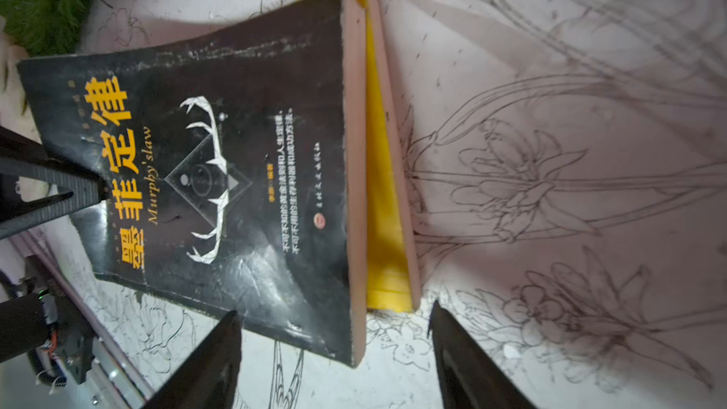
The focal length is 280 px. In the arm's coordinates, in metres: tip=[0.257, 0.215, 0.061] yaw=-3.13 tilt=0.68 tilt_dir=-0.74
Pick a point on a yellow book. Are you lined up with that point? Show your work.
Yellow book: at (395, 283)
Spot straight below the gripper: (360, 297)
Offset right in the image ~ 0.011 m
Offset up in the image ~ 0.004 m
Image right, in the arm's axes = (cos(yaw), sin(yaw)) = (cos(-3.13), sin(-3.13)) = (-1.000, -0.012)
Image up, in the arm's axes = (-sin(yaw), cos(yaw)) = (0.012, -1.000)
Move = offset right * image right + offset up * image up = 0.011 * (-1.000, -0.012) + 0.004 * (0.012, -1.000) = (-0.011, -0.004) m
Goal = tip + move = (0.257, 0.215) + (-0.011, -0.004) = (0.246, 0.211) m
Distance to move = sqrt((-0.011)**2 + (-0.004)**2) = 0.012 m
Lined up (within 0.02 m)? 0.012 < 0.02, so yes
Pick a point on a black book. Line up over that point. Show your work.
Black book: at (217, 128)
Spot straight below the gripper: (360, 297)
Offset right in the image ~ -0.074 m
Offset up in the image ~ 0.070 m
Image right, in the arm's axes = (cos(yaw), sin(yaw)) = (cos(-3.13), sin(-3.13)) = (-1.000, -0.012)
Image up, in the arm's axes = (-sin(yaw), cos(yaw)) = (0.012, -1.000)
Move = offset right * image right + offset up * image up = -0.074 * (-1.000, -0.012) + 0.070 * (0.012, -1.000) = (0.075, -0.069) m
Goal = tip + move = (0.257, 0.215) + (0.075, -0.069) = (0.332, 0.146) m
Distance to move = sqrt(0.075**2 + (-0.069)**2) = 0.102 m
Already lined up (within 0.02 m)? 0.102 >= 0.02, so no
